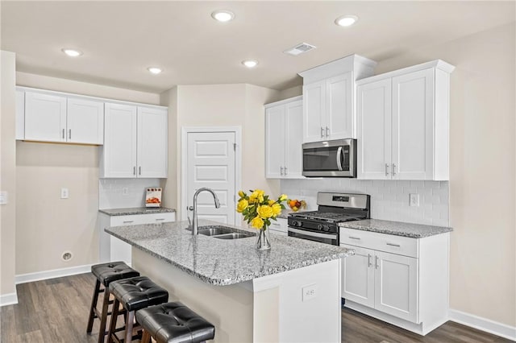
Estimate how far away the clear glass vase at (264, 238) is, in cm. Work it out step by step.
Edge pixels: (262, 227), (265, 250)
Physical size: about 14.9 cm
Apparent size = sqrt((265 - 262)^2 + (250 - 227)^2) = 23 px
Focal length: about 350 px
Depth = focal length * physical size / apparent size = 350 * 14.9 / 23 = 226.7 cm
